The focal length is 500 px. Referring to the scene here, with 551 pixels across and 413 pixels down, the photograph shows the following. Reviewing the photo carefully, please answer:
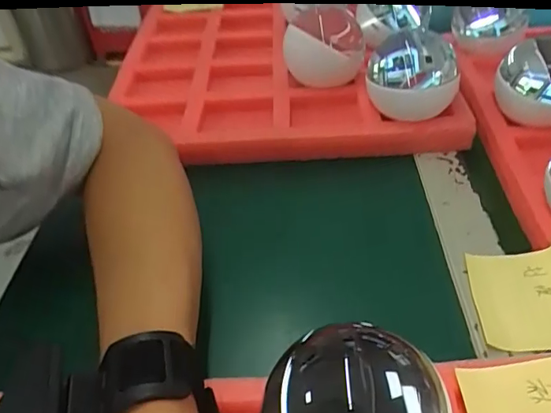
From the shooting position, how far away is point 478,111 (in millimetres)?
415

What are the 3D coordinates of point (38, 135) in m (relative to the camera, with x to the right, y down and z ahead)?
(-0.137, -0.041, 0.303)

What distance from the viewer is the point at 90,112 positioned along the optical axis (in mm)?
331

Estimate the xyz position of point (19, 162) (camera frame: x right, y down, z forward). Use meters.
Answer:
(-0.143, -0.025, 0.293)

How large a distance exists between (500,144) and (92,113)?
328 mm

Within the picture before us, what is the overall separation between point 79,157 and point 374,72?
22.6 cm

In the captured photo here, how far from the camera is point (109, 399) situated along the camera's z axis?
20.4cm

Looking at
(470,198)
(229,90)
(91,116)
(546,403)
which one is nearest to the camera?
(546,403)

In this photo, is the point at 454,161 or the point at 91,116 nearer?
the point at 91,116

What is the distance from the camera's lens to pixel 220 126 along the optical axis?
0.559 m

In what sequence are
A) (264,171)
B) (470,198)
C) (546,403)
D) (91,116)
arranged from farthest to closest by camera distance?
(264,171) > (470,198) > (91,116) > (546,403)

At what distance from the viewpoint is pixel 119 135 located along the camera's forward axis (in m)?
0.351

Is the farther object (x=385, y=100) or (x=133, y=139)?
(x=385, y=100)

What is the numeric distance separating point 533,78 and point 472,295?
197 millimetres

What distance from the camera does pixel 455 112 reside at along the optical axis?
413mm

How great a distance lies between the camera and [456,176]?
0.398 metres

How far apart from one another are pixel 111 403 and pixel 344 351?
0.308 ft

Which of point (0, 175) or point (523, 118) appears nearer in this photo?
point (0, 175)

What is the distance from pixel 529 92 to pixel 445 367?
252 mm

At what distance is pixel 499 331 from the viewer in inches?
11.25

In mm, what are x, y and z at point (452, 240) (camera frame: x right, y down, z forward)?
(124, 24, 345)

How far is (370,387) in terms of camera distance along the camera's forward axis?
7.49 inches

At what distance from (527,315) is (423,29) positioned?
32.7 centimetres
